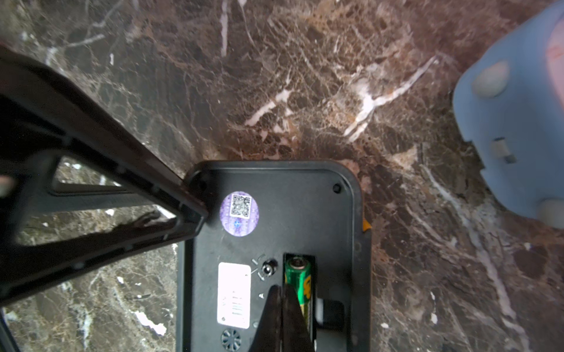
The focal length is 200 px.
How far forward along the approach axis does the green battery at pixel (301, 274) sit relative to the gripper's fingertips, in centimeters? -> 0.7 cm
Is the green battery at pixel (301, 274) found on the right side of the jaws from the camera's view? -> Yes
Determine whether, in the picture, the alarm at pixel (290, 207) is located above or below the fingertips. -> Above
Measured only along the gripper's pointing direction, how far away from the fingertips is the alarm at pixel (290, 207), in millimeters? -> 25 mm
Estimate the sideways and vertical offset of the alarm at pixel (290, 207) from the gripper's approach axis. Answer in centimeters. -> Right: 0.5 cm / up: 2.9 cm
